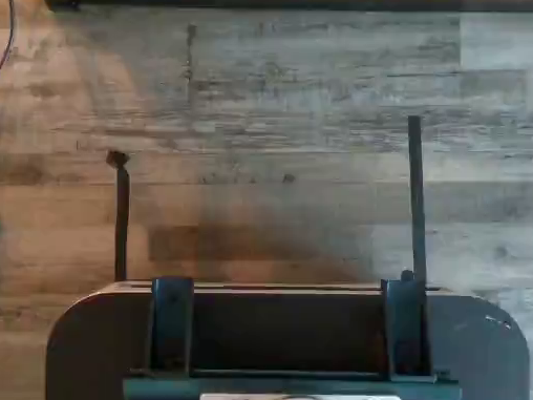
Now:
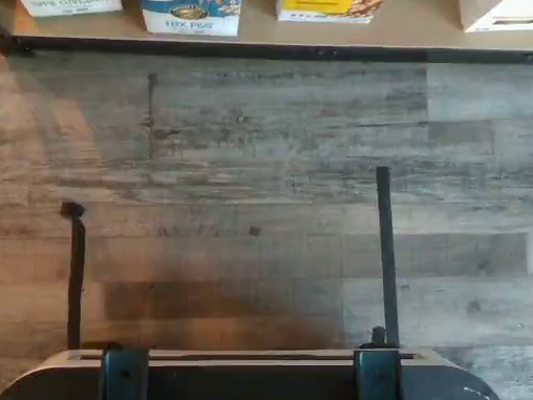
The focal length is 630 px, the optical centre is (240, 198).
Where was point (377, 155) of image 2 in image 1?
[409, 105]
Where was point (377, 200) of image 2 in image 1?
[408, 148]
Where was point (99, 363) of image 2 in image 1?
[149, 290]
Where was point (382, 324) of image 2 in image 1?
[411, 268]
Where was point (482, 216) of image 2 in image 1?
[511, 164]
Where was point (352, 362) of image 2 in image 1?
[379, 292]
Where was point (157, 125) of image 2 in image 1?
[196, 77]
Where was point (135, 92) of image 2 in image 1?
[176, 45]
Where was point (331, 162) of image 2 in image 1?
[363, 111]
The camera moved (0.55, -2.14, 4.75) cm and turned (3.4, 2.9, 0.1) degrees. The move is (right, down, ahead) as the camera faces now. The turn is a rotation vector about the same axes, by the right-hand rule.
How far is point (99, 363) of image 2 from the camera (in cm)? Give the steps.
Match in image 1: (149, 290)
Lens distortion: small
Without the rotation = (149, 290) rotated by (-3.4, -2.9, -0.1) degrees = (115, 330)
Disparity in y = 330 − 363 = -33 px
Pixels from centre = 330 − 198 = 132 px
Depth = (focal length × move down − pixels from centre × move ahead) / disparity = (630 × (-2.14) − 132 × 4.75) / (-33) = (-1348.2 − 627) / (-33) = -1975.2 / (-33) = 59.9 cm
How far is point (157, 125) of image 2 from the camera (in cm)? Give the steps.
Match in image 1: (196, 77)
Lens distortion: small
Without the rotation = (196, 77) rotated by (-3.4, -2.9, -0.1) degrees = (164, 115)
Disparity in y = 115 − 125 = -10 px
Pixels from centre = 115 − 198 = -83 px
Depth = (focal length × move down − pixels from centre × move ahead) / disparity = (630 × (-2.14) − (-83) × 4.75) / (-10) = (-1348.2 − (-394.25)) / (-10) = -953.95 / (-10) = 95.4 cm
